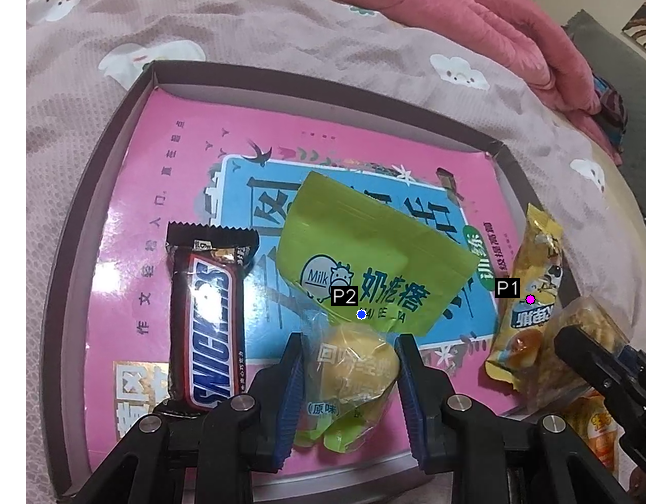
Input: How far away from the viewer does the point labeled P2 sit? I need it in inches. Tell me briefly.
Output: Roughly 4.1 inches.
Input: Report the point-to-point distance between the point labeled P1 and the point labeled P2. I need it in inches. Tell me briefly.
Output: 4.4 inches or so.
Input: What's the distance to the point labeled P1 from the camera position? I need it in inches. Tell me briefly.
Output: The point labeled P1 sits about 6.0 inches away.
